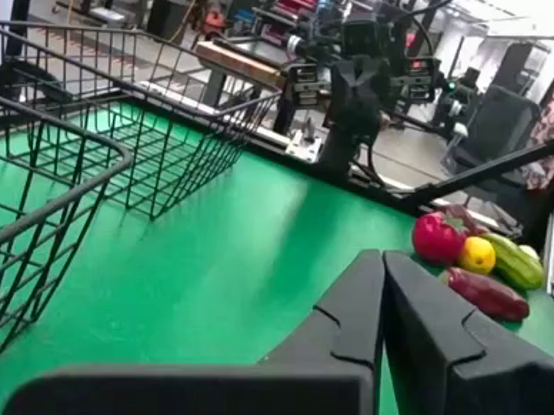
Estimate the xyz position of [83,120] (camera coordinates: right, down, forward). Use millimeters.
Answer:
(-250, -115, 644)

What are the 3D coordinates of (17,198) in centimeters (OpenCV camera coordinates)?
(-22.1, -0.8, 43.4)

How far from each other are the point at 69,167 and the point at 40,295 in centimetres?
23.0

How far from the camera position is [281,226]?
551 mm

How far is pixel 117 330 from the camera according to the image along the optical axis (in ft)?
1.068

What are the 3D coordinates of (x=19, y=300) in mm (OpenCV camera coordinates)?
(-165, 60, 327)

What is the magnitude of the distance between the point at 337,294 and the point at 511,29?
477.0cm

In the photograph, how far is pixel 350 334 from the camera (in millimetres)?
66

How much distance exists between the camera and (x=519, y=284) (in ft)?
1.977

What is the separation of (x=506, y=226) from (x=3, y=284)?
0.714 meters

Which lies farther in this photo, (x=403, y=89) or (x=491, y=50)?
(x=491, y=50)

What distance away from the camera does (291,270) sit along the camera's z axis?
0.466 meters

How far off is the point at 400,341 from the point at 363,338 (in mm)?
23

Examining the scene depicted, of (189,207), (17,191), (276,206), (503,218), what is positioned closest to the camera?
(17,191)

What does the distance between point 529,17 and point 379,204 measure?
4232mm

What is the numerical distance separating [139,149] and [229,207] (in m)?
0.149

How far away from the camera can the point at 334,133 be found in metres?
0.734

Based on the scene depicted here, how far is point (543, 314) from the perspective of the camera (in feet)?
1.817

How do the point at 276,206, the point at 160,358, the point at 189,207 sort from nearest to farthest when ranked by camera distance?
the point at 160,358
the point at 189,207
the point at 276,206

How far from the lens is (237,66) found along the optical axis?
5.628 ft

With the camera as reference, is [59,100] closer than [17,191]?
No

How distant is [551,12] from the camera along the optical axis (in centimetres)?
386.5
